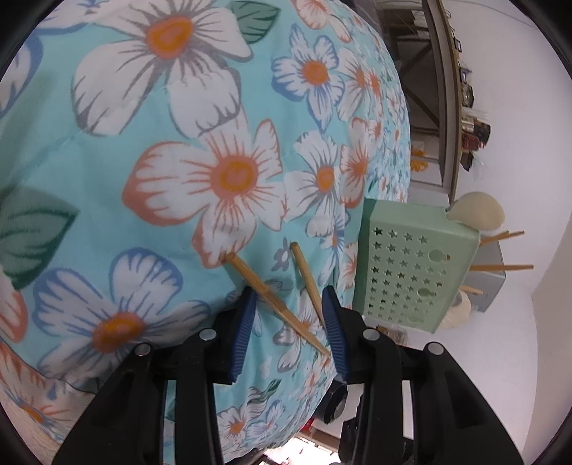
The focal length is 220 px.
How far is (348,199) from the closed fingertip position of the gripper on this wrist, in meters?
0.098

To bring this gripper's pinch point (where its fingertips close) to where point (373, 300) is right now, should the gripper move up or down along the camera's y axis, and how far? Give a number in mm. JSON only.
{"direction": "down", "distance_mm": 46}

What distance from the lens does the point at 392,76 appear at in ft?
0.859

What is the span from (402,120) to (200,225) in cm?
39.9

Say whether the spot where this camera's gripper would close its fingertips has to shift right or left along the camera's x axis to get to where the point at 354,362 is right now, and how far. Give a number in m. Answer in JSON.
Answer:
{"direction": "right", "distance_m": 0.024}

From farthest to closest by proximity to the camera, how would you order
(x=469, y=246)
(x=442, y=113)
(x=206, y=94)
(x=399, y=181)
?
(x=442, y=113)
(x=399, y=181)
(x=469, y=246)
(x=206, y=94)

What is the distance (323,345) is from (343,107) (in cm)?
23.9

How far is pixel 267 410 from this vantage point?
0.150 metres

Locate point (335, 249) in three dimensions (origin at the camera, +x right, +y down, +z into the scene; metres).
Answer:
(0.040, 0.007, 0.174)

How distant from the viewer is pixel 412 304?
240mm

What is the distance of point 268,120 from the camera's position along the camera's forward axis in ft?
0.269

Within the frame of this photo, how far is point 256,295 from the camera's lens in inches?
4.07

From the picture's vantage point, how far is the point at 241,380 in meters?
0.109

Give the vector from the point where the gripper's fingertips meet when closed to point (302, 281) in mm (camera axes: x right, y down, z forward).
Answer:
(11, -9, 10)

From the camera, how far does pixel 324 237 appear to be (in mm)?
146

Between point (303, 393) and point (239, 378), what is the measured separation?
15.9cm

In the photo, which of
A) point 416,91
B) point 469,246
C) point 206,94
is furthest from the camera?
point 416,91

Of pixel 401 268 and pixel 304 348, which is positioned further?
pixel 401 268

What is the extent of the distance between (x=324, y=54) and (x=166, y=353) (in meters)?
0.170

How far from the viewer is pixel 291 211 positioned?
0.111m

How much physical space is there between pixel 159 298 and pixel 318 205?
3.89 inches

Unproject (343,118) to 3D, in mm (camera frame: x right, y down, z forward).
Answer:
(41, -87, 136)

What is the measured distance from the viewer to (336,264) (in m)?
0.180

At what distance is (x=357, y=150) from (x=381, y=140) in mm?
81

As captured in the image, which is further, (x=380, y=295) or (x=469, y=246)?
(x=380, y=295)

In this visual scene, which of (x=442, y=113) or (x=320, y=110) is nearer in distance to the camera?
(x=320, y=110)

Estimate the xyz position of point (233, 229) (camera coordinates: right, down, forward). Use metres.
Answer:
(-0.020, -0.004, 0.082)
